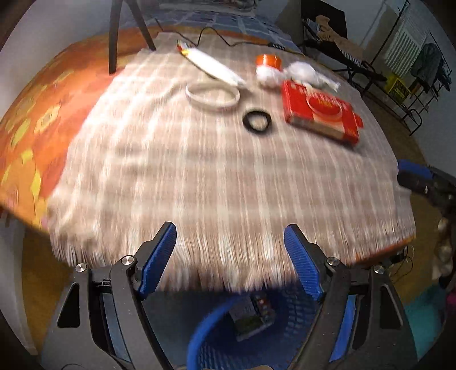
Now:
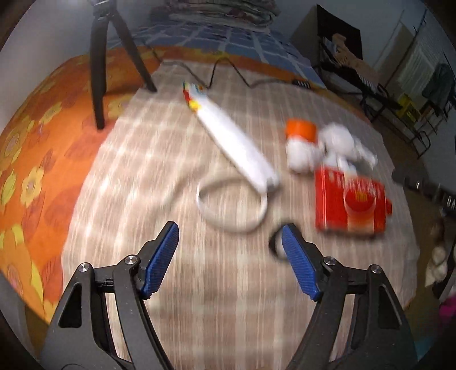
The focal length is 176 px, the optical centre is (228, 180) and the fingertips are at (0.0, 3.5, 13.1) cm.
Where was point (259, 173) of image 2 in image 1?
[232, 79]
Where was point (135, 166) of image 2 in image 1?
[141, 84]
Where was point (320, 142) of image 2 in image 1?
[285, 70]
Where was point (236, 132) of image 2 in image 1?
[215, 62]
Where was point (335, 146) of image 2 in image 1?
[298, 74]
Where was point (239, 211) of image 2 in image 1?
[218, 101]
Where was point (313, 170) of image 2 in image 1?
[278, 83]
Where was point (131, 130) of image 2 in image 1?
[138, 69]
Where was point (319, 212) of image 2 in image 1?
[285, 107]
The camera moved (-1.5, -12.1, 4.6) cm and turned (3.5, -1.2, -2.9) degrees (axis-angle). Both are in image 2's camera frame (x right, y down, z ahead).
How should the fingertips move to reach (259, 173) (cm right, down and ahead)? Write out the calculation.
In image 1: (232, 79)
Lens distortion: too large to triangulate
Estimated depth ≈ 17.8 cm
Right of the camera = (x − centre x) × depth ÷ focal length = (259 − 228) × 17.8 ÷ 176 = 3.1 cm
Down from the camera = (y − centre y) × depth ÷ focal length = (173 − 180) × 17.8 ÷ 176 = -0.7 cm
Offset = (right, down, depth) − fingertips = (3.1, -0.7, 17.8) − (0.0, 3.5, 13.1) = (3.1, -4.2, 4.7) cm
If I closed now, would that point be between the fingertips? no
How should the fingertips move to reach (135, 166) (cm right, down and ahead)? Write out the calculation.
In image 1: (141, 84)
Lens distortion: too large to triangulate
Estimated depth ≈ 17.4 cm
Right of the camera ≈ -10.2 cm
Down from the camera ≈ -1.5 cm
Offset = (right, down, depth) − fingertips = (-10.2, -1.5, 17.4) − (0.0, 3.5, 13.1) = (-10.2, -5.0, 4.3) cm
If I closed now, would that point be between the fingertips? no
